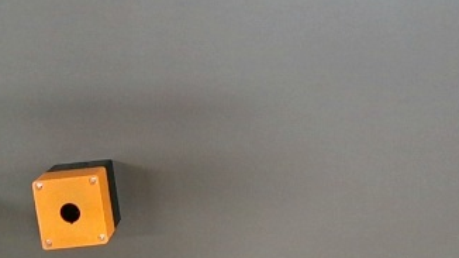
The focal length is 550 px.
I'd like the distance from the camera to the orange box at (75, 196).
It's about 57.6 centimeters away.

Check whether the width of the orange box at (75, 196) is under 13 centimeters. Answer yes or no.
yes

